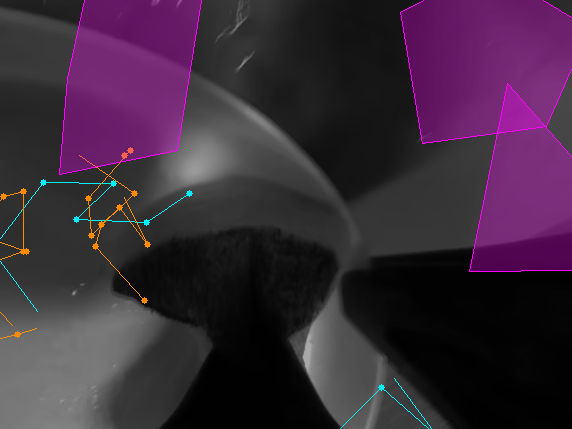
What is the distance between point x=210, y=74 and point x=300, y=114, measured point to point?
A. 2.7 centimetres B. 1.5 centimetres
A
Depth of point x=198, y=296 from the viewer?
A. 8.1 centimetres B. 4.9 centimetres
A
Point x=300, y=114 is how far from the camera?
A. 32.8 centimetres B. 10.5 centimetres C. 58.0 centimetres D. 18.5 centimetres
B
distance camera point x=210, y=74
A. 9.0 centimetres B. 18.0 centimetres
A
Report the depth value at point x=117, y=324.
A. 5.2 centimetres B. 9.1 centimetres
B
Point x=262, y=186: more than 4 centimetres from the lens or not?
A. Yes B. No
A
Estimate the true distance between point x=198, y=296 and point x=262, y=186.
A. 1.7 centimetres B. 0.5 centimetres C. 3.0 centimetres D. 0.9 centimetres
C
